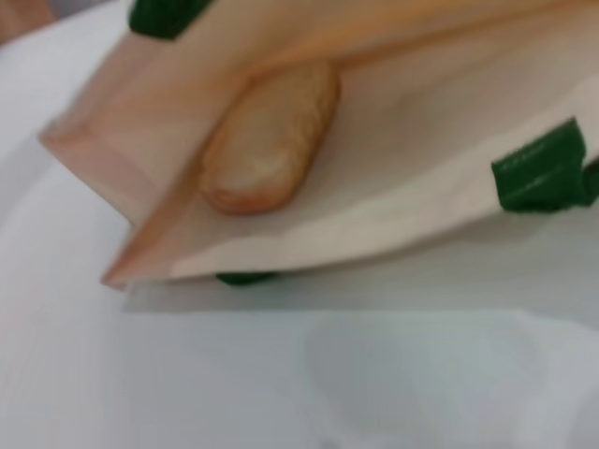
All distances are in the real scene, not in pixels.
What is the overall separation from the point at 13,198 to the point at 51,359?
0.17m

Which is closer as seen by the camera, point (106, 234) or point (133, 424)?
point (133, 424)

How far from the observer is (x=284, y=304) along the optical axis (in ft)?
0.95

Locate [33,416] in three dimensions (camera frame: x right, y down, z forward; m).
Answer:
(-0.136, 0.096, 0.286)

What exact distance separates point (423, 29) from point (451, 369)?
0.21 meters

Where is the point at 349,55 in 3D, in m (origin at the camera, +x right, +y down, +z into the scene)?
(0.027, -0.106, 0.354)

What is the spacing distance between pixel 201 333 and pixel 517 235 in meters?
0.17

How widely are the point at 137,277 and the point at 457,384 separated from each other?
0.18 meters

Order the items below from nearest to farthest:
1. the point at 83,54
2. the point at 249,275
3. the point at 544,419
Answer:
the point at 544,419 → the point at 249,275 → the point at 83,54

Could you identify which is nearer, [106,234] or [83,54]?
[106,234]

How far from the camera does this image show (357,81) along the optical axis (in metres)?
0.35

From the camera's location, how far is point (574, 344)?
0.772ft

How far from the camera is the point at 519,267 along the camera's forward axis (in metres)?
0.27

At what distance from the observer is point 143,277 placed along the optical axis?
0.32 m

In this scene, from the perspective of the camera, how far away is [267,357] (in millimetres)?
271

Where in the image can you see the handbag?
(421, 187)

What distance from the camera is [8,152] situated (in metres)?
0.48

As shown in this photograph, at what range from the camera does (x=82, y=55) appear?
0.57 m
